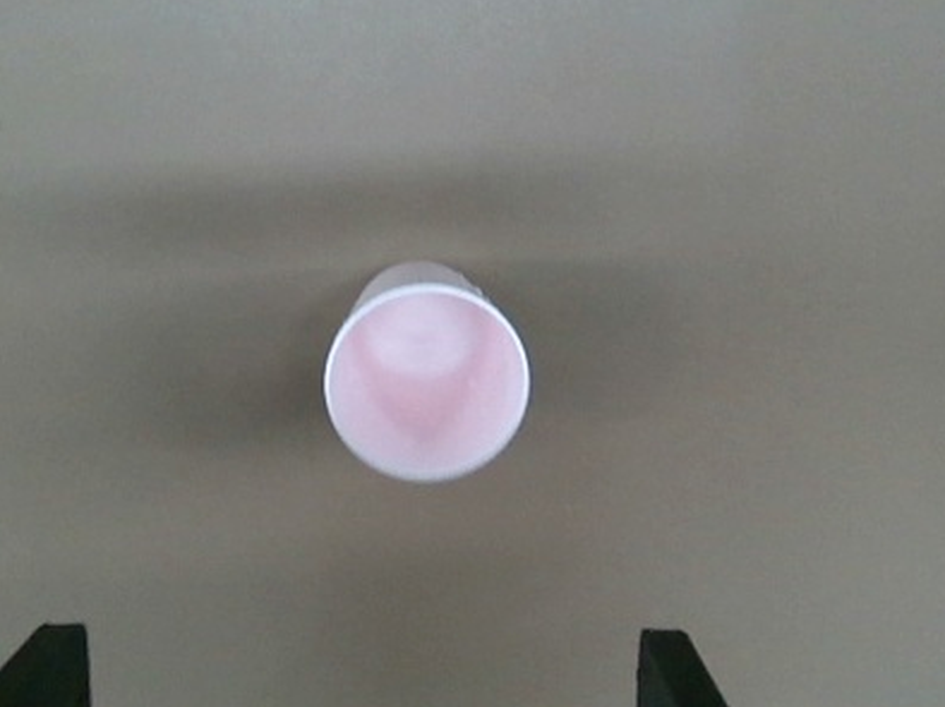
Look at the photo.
How far in front of the end effector tip, along its axis, is the pink cup? (in cm)
Answer: ~24.8cm
As the gripper's camera sees it, which way, up or down, to aim at the pink cup?
Answer: up
